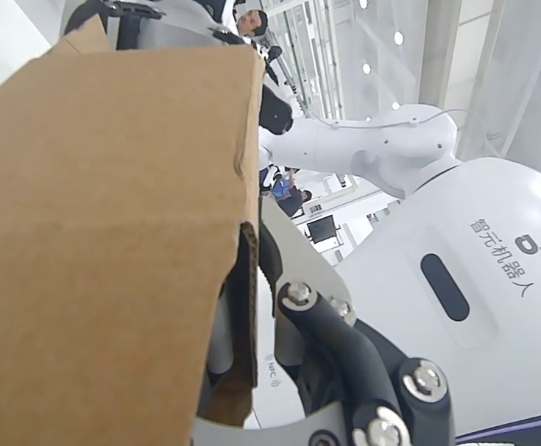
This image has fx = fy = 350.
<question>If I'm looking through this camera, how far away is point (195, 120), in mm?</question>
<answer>About 79 mm</answer>
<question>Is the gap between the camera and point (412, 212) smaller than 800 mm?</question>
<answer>Yes</answer>
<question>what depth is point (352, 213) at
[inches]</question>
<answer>About 240.1 in</answer>
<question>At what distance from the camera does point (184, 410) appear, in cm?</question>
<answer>About 5.0 cm</answer>
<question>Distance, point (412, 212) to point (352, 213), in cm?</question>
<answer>About 583.3 cm</answer>
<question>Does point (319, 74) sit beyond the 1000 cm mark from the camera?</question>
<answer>No</answer>
